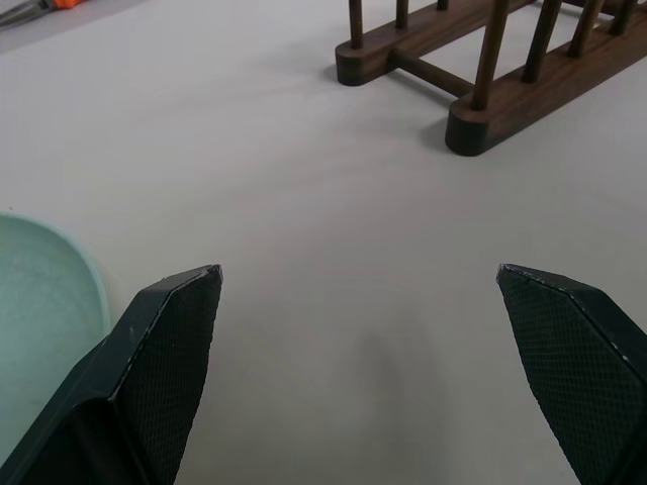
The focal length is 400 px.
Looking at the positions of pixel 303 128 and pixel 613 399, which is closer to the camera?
pixel 613 399

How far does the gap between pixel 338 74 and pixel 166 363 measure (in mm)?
237

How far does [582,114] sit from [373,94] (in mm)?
119

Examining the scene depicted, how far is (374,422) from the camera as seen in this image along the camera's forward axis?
0.121m

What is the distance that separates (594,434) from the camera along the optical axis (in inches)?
2.63

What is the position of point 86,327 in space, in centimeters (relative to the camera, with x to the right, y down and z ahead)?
(-9.2, 3.3, 15.4)

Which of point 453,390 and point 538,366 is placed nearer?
point 538,366

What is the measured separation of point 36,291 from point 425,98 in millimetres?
227

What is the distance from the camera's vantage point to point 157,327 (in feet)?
0.219

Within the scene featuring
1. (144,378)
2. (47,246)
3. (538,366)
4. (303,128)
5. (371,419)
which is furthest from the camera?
(303,128)

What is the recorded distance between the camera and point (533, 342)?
8.7 cm

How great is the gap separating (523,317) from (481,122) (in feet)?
0.435

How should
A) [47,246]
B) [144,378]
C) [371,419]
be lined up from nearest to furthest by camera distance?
[144,378] → [371,419] → [47,246]

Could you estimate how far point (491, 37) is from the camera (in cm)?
17.3

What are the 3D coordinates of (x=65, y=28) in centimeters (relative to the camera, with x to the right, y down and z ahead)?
(-26.7, -22.3, 40.6)

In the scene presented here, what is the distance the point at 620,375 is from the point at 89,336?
0.163 metres

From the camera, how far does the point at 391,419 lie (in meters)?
0.121

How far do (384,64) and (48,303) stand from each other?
0.758 feet

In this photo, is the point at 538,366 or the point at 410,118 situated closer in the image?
the point at 538,366

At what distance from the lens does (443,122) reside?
22.5 cm

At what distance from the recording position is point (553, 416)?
8.0 cm

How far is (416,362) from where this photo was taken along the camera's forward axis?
0.132 meters

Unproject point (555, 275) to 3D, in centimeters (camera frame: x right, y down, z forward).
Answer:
(5.1, 0.7, 8.7)
